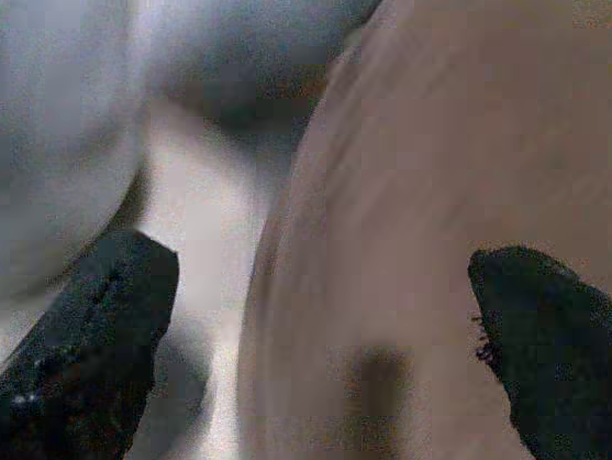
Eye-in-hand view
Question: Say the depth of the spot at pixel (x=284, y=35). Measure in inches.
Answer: Around 14 inches

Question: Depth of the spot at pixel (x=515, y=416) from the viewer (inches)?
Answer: Around 3 inches

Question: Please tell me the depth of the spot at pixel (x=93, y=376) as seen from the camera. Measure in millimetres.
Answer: Around 64 millimetres

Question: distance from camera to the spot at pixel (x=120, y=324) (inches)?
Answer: Around 3 inches

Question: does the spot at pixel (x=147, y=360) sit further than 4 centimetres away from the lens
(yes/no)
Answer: Yes

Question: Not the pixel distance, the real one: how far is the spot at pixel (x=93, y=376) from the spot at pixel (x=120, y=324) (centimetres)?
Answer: Around 1 centimetre

